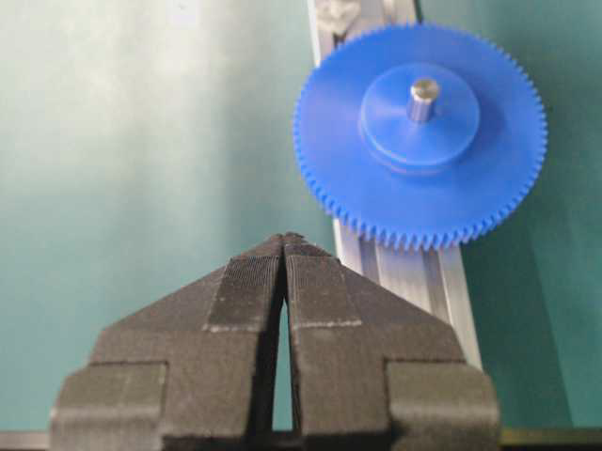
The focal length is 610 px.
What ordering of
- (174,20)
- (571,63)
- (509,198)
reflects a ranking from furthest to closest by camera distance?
(174,20) → (571,63) → (509,198)

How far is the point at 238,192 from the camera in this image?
0.343 m

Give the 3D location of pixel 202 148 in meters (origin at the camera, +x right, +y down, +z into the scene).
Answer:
(-0.055, -0.050, 0.355)

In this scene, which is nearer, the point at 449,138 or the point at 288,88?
the point at 449,138

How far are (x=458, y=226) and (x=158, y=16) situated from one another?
0.793ft

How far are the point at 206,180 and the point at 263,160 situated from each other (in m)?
0.035

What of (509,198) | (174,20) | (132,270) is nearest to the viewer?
(509,198)

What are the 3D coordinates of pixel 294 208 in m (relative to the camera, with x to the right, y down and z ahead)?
(-0.001, -0.015, 0.338)

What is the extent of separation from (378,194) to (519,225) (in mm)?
94

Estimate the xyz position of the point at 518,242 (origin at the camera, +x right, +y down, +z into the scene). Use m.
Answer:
(0.117, 0.004, 0.324)

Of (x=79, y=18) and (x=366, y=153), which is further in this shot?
(x=79, y=18)

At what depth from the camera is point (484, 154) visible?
0.285 metres

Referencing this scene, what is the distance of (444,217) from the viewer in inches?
10.89

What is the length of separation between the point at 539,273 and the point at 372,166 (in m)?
0.108

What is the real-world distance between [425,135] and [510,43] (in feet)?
0.437

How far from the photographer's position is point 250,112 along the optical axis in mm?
362

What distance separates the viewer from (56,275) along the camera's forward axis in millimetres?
331

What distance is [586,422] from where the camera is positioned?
0.948 feet

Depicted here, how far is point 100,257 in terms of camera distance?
1.095ft

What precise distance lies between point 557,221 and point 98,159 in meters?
0.259

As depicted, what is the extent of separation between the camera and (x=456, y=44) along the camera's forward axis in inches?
12.03

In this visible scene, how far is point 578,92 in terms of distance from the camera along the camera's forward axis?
1.161 feet

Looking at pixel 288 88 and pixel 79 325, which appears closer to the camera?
pixel 79 325
